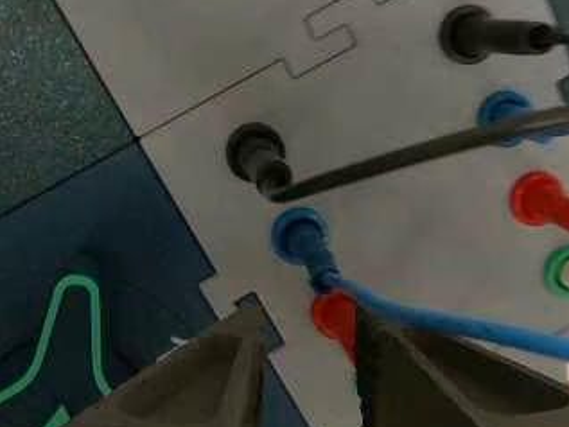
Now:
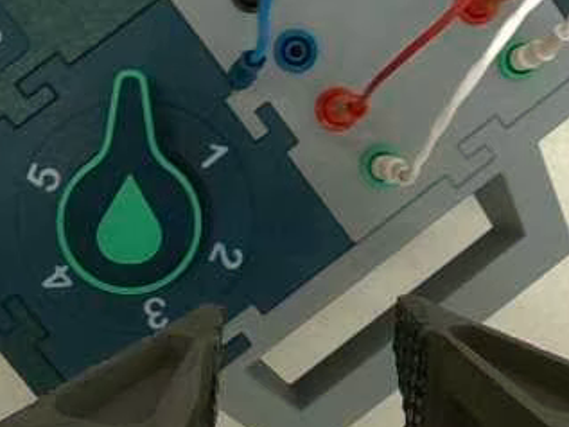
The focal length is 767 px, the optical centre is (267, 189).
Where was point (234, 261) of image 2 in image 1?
out of view
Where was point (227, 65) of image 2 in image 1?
[208, 243]
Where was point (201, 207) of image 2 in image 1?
hidden
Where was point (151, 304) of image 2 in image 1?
out of view
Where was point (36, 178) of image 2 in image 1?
out of view
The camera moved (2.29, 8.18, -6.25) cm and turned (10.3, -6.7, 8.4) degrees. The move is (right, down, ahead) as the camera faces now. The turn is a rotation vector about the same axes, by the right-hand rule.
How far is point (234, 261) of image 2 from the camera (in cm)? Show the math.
In image 1: out of view, so can't triangulate
Depth ≈ 23.7 cm
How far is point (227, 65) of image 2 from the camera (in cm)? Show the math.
In image 1: (208, 243)
Lens distortion: small
With the camera's turn undone = (208, 243) rotated by (-10.3, 6.7, -8.4) degrees = (316, 386)
Parallax in y = 386 − 65 = 321 px
Pixels from centre = 386 − 189 = 197 px
Depth = (focal length × move down − pixels from centre × move ahead) ÷ parallax = (767 × 8.18 − 197 × (-6.25)) ÷ 321 = (6274.06 − (-1231.25)) ÷ 321 = 7505.31 ÷ 321 = 23.4 cm
